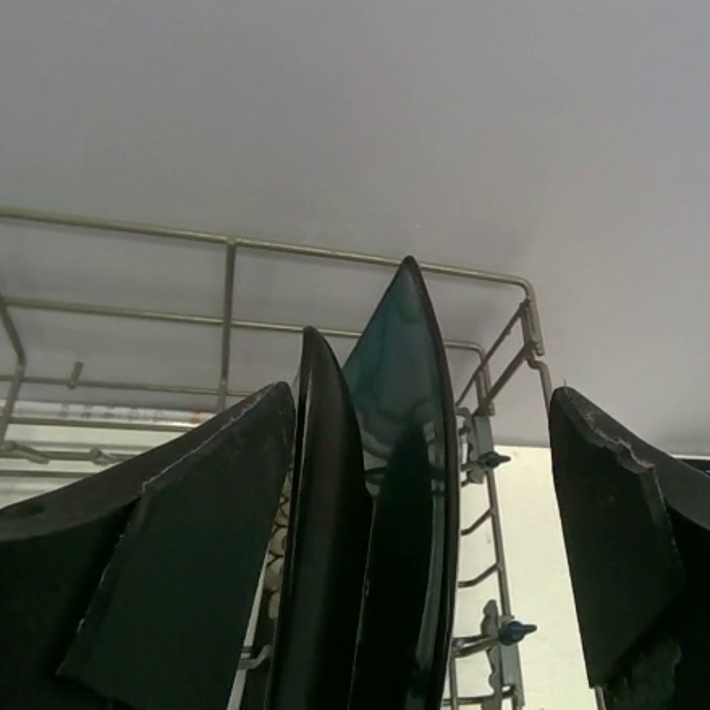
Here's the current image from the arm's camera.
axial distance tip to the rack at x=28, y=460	80 mm
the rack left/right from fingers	left 225 mm
